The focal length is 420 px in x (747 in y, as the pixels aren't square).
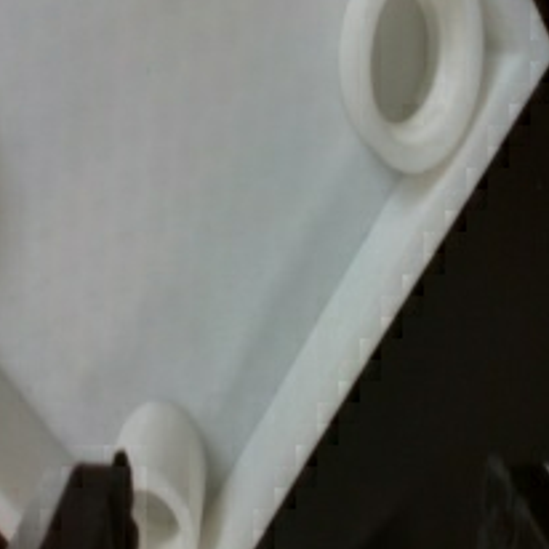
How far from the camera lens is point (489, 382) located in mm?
156

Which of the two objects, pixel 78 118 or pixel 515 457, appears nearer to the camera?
pixel 78 118

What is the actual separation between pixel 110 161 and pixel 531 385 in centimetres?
15.6

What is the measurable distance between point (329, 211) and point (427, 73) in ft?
0.127

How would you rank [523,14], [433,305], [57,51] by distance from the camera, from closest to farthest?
[523,14] < [57,51] < [433,305]

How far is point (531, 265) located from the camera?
14.8 cm

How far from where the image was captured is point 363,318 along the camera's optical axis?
0.392 feet

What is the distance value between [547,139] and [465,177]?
0.165 feet

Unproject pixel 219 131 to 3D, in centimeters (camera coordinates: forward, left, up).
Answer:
(13.5, 1.8, 2.6)

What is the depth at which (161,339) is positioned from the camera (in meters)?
0.147

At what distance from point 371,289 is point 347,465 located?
0.174ft

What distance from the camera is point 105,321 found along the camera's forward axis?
0.146m

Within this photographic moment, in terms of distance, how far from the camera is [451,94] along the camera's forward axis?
114 mm

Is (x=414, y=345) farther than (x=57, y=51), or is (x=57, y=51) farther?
(x=414, y=345)

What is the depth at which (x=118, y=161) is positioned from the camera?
0.445 feet

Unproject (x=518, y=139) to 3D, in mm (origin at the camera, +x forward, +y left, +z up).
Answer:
(140, -82, 25)

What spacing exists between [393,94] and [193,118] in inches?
2.51

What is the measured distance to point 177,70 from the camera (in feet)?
0.431

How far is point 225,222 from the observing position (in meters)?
0.140

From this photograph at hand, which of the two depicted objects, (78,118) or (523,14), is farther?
(78,118)

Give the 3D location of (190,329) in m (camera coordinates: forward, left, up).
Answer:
(0.147, 0.029, -0.011)

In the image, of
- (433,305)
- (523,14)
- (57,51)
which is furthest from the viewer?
(433,305)

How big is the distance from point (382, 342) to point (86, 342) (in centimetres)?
10.4
